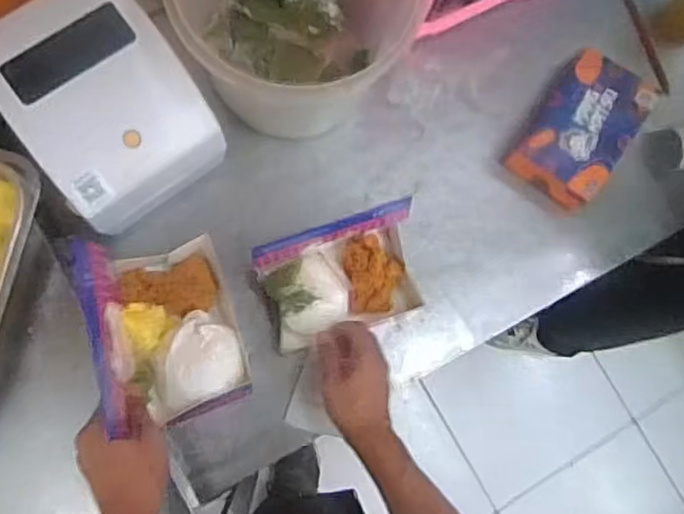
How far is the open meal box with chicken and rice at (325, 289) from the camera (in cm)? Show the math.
Edge pixels: (251, 260), (411, 206)
Physical span ≈ 19.1 cm
Span in the image = √((411 − 251)² + (260 − 206)²) = 169 px
Focal length ≈ 660 px
Depth = focal length × physical span ÷ span in the image = 660 × 19.1 ÷ 169 = 74.6 cm
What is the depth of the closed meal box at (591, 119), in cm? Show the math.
Edge pixels: (621, 65), (541, 190)
Physical span ≈ 18.7 cm
Span in the image = √((621 − 541)² + (190 − 65)²) = 148 px
Depth = focal length × physical span ÷ span in the image = 660 × 18.7 ÷ 148 = 83.4 cm
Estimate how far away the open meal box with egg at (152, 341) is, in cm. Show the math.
Edge pixels: (78, 237), (126, 438)
Physical span ≈ 20.3 cm
Span in the image = √((126 − 78)² + (438 − 237)²) = 207 px
Depth = focal length × physical span ÷ span in the image = 660 × 20.3 ÷ 207 = 64.7 cm
